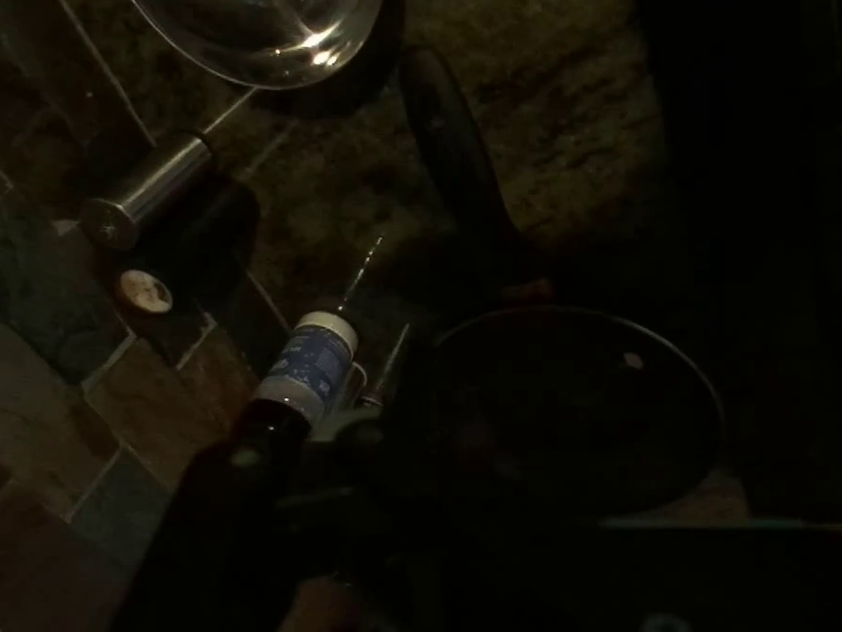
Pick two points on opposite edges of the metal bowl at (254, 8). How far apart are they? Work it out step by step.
True size ≈ 10.6 cm
Edge pixels: (148, 20), (377, 20)
Size in the image = 377 - 148 = 229 px
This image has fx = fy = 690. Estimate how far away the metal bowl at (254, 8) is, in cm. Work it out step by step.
Distance = focal length · true size / size in the image = 690 · 10.6 / 229 = 31.9 cm
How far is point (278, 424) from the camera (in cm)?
41.1
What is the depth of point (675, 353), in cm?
40.8
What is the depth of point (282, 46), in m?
0.319
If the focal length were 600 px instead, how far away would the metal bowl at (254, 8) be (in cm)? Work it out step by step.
Distance = focal length · true size / size in the image = 600 · 10.6 / 229 = 27.8 cm
